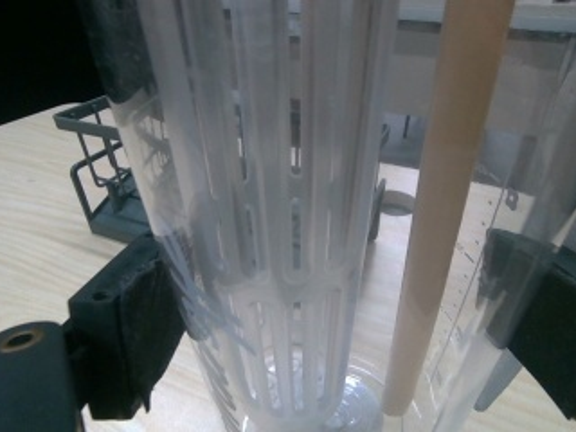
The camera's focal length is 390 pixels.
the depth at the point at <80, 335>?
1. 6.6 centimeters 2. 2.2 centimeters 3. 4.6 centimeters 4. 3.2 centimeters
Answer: 1. 6.6 centimeters
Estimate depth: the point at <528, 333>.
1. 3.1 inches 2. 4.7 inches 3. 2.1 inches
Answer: 1. 3.1 inches
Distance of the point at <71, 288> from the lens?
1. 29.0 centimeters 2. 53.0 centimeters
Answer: 1. 29.0 centimeters
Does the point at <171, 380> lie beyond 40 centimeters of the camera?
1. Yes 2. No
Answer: 2. No
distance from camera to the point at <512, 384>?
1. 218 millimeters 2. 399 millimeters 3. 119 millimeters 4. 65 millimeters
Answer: 1. 218 millimeters
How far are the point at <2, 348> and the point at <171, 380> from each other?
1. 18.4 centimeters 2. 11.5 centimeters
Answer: 1. 18.4 centimeters
